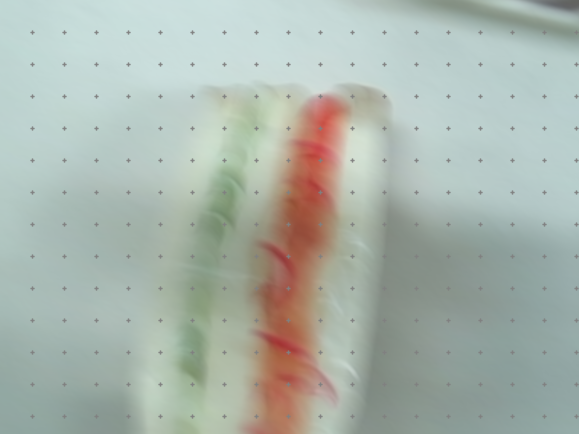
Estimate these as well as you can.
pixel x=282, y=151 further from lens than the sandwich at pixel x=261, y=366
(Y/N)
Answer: Y
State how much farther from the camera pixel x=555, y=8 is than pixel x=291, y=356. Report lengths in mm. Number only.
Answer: 85
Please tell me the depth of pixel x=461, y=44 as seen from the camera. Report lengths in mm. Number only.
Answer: 208
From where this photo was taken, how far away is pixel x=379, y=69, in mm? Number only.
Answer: 210
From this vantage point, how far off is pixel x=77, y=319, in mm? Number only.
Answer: 225
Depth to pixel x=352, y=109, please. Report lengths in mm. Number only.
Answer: 164
